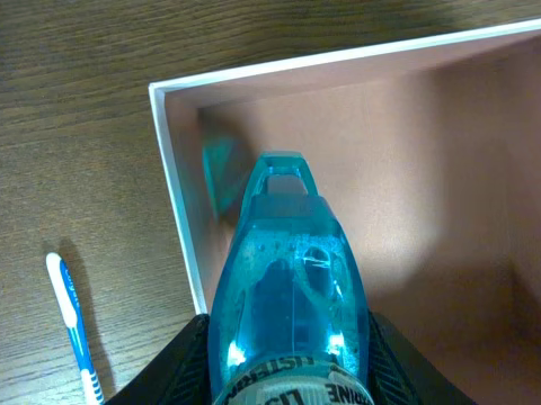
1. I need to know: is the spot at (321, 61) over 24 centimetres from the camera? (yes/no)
No
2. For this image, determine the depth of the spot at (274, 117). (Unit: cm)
23.2 centimetres
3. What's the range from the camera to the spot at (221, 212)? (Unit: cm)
24.0 centimetres
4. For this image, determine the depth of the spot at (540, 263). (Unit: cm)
21.1 centimetres
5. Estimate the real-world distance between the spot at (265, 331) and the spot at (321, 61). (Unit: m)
0.108 metres
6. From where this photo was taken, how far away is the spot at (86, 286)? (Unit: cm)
25.0 centimetres
